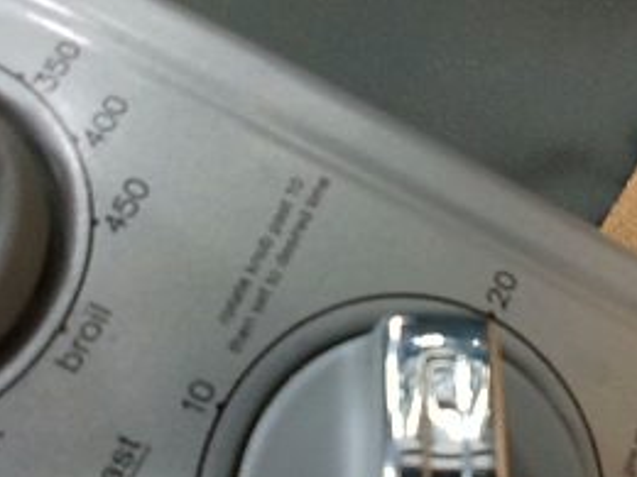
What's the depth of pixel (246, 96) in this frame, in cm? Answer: 8.5
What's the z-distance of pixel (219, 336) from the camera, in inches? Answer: 3.1
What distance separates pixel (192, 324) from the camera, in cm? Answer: 7.8
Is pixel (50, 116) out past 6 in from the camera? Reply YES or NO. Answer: NO
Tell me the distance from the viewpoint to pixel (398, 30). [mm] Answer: 357
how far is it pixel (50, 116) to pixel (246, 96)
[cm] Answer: 2.1
